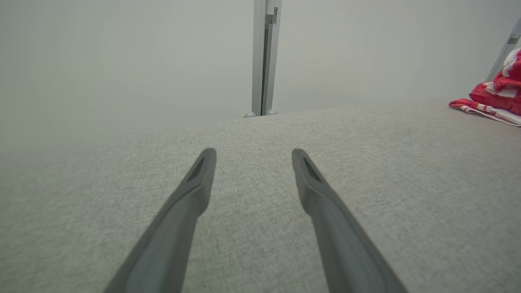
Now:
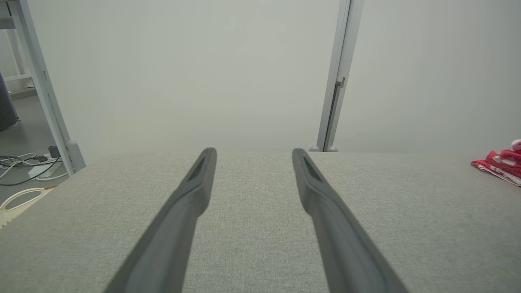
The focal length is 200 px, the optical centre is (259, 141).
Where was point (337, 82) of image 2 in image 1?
[267, 16]
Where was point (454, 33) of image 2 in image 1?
out of view
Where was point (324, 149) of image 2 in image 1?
[262, 112]
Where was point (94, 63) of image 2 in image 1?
out of view
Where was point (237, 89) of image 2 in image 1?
[106, 31]
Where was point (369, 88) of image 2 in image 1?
[309, 24]
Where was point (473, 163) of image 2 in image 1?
[452, 105]
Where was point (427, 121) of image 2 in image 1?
[373, 67]
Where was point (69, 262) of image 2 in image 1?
out of view
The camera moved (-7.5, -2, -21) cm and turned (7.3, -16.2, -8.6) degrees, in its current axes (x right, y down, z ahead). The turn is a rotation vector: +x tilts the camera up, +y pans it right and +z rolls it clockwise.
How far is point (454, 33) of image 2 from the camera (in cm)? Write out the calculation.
Same point in image 1: out of view, so can't triangulate
Depth by eye ≈ 61.1 cm
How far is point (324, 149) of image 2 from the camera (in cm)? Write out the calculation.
Same point in image 1: (262, 112)
Lens distortion: small
Without the rotation = (262, 112) rotated by (-7.3, 16.2, 8.6) degrees = (323, 142)
Disparity in y = 142 − 149 = -7 px, too small to triangulate
Depth by eye ≈ 80.0 cm
